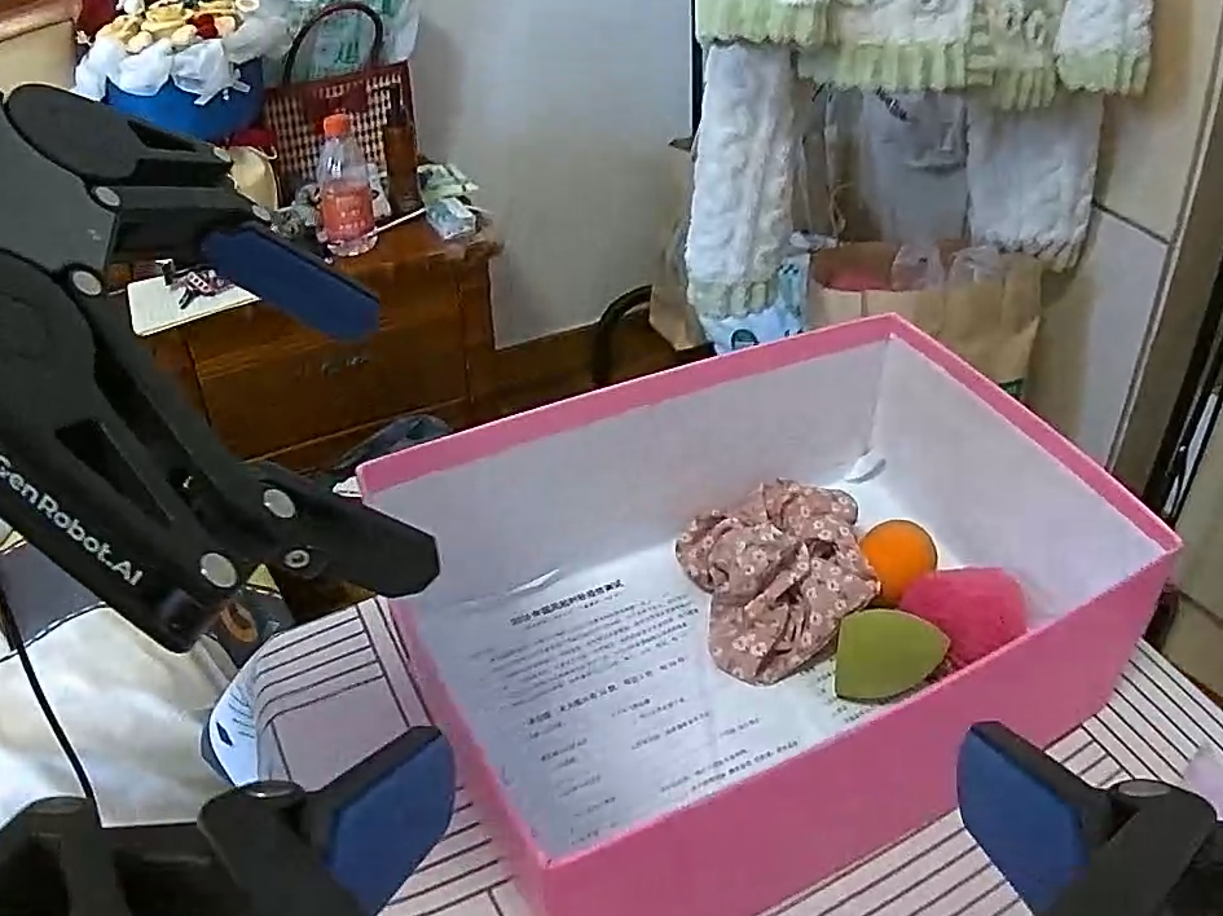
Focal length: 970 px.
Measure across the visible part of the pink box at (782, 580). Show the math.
Real size ≈ 23.1 cm
Opposite edges: (680, 369), (905, 834)
Apparent size = √((905 − 680)² + (834 − 369)²) = 517 px
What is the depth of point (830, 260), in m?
1.311
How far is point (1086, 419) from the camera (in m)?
1.399
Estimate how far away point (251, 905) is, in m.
0.068
